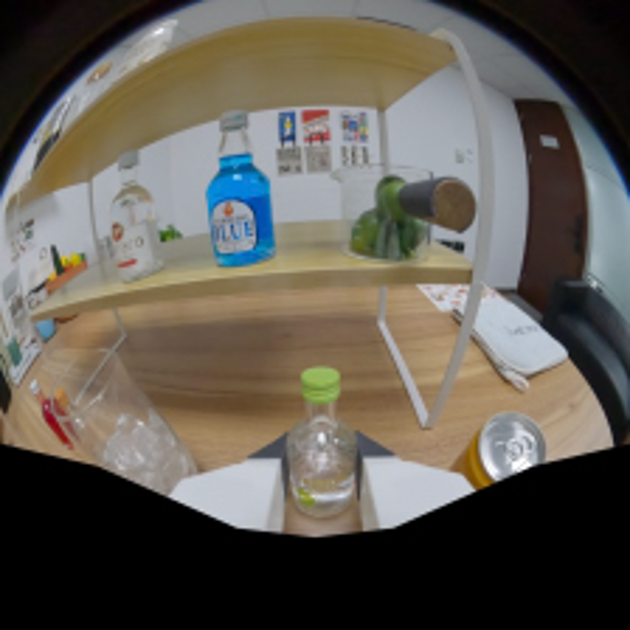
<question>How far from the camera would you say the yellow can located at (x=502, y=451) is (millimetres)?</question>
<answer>around 81 mm</answer>
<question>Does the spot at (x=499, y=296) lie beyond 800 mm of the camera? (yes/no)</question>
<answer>no</answer>
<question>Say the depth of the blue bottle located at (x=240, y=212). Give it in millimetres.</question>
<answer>around 120 mm</answer>
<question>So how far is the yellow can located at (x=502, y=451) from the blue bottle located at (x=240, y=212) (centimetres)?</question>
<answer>around 18.7 cm</answer>
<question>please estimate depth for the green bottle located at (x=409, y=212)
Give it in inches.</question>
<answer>around 3.8 in</answer>
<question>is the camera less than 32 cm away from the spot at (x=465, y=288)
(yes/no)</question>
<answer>no</answer>
